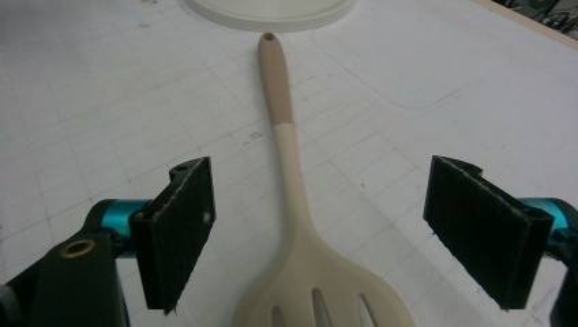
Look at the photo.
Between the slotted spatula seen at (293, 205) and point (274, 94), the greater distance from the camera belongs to point (274, 94).
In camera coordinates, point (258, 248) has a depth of 165 mm.
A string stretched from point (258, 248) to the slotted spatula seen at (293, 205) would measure 34 mm.
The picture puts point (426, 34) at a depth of 307 mm.
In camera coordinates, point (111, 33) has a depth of 286 mm.
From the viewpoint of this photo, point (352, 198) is 187 mm away.
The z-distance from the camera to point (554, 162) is 210 mm.
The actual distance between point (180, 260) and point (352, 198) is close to 129 mm.
